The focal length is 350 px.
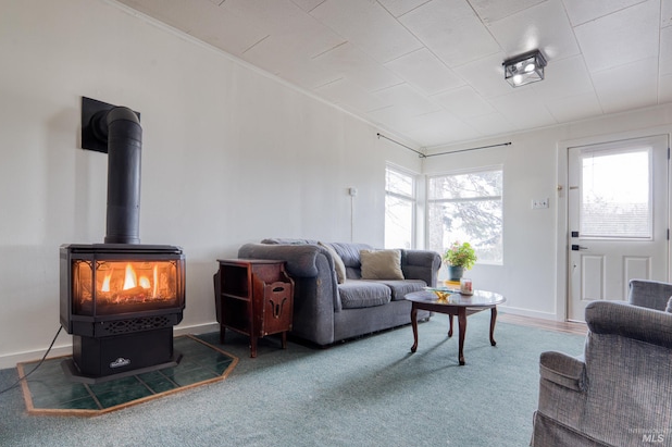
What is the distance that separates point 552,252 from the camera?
451 centimetres

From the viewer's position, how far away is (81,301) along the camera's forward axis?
189cm

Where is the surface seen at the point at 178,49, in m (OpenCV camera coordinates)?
(-1.30, -1.44, 2.87)

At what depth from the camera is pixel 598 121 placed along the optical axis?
14.1ft

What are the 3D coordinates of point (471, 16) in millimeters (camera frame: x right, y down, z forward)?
(977, -1492, 2528)

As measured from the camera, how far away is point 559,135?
4565mm

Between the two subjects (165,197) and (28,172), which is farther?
(165,197)

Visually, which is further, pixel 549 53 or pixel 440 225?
pixel 440 225

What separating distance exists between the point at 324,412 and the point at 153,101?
100 inches

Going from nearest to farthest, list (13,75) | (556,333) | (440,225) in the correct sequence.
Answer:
(13,75) < (556,333) < (440,225)

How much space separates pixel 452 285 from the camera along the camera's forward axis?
3.51 metres

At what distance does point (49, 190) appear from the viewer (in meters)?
2.25

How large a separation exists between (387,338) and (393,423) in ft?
4.73

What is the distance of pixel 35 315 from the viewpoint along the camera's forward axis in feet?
7.24

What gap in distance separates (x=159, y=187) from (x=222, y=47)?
53.7 inches

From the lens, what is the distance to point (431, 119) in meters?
4.59

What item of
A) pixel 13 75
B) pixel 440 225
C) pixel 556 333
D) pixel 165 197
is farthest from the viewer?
pixel 440 225

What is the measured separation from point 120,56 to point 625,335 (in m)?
3.27

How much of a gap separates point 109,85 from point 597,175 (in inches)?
202

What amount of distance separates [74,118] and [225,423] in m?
2.21

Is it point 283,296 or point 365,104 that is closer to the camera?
point 283,296

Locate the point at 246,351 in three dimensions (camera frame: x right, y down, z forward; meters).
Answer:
(-0.66, 0.95, 2.57)

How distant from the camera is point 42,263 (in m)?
2.23
